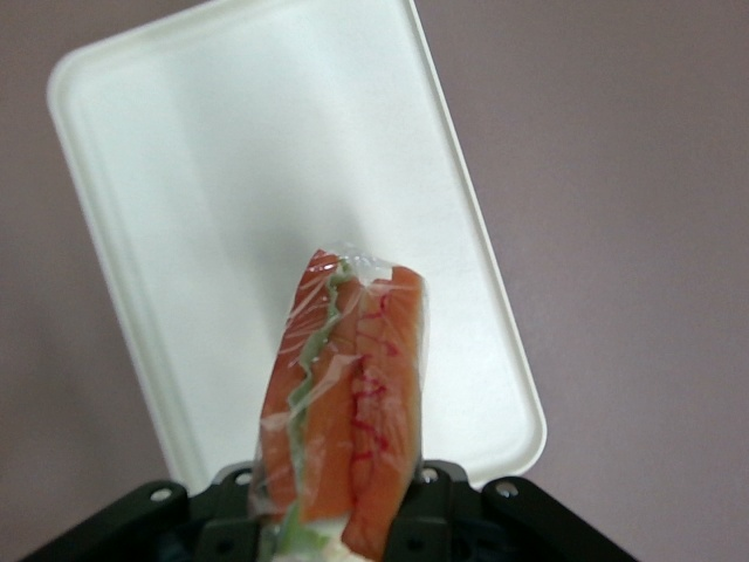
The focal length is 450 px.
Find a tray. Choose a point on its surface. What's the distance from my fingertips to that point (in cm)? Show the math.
Where the fingertips would meet: pixel (351, 436), depth ≈ 15.5 cm
Tray: pixel (240, 135), depth ≈ 32.4 cm
Ahead = object depth − fingertip depth = 32.4 − 15.5 = 16.9 cm
Right of the fingertips ≈ -9.1 cm
Down from the fingertips ≈ -15.9 cm
Total distance = √(ahead² + right² + down²) = √(16.9² + (-9.1)² + (-15.9)²) = 24.9 cm
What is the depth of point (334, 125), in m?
0.32
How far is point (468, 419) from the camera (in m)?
0.32
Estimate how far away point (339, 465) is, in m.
0.12
